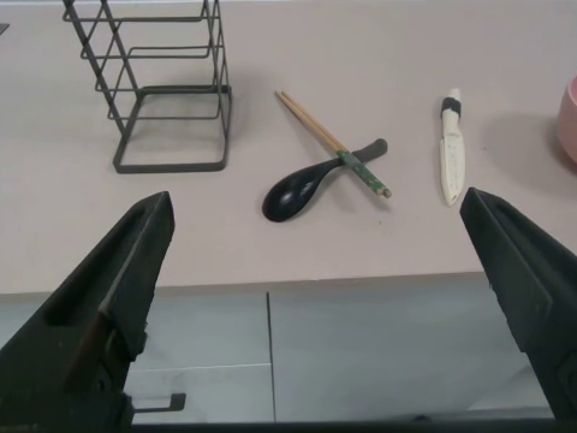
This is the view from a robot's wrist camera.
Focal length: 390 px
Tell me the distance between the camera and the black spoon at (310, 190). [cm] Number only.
36.0

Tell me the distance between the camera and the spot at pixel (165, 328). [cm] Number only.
39.6

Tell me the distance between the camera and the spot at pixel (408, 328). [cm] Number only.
44.9

